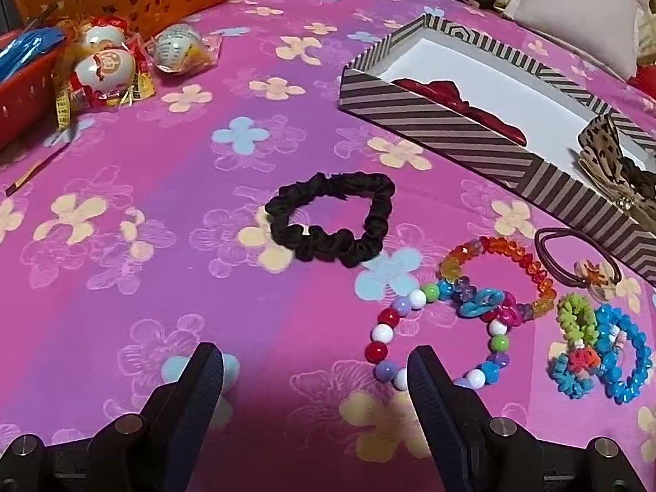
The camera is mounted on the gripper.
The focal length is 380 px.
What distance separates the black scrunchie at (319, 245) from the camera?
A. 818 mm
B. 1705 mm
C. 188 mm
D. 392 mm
C

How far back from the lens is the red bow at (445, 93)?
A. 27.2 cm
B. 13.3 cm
A

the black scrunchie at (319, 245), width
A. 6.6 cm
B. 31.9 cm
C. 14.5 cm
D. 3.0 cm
A

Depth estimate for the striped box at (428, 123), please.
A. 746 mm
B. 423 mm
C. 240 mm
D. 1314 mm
C

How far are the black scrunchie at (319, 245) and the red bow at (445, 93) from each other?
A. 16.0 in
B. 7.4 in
B

